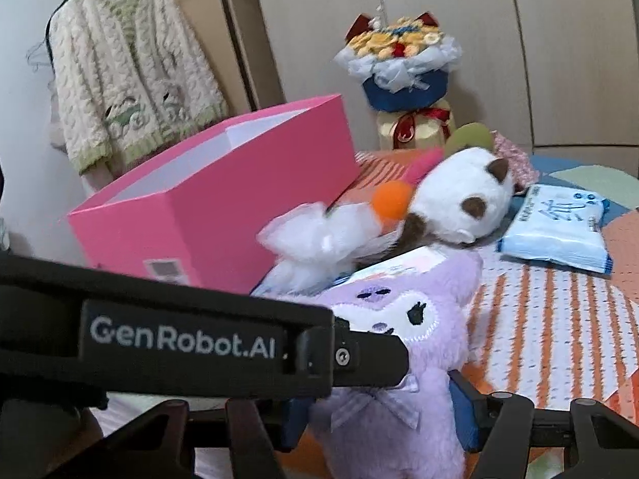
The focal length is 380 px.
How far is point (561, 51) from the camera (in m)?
0.78
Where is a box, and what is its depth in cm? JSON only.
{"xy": [182, 218], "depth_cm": 23.1}
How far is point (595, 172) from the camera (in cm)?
40.2
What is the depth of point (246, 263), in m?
0.29
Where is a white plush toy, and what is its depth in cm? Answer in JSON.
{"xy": [461, 202], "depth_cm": 26.8}
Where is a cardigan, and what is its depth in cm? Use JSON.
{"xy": [137, 86], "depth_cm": 83.0}
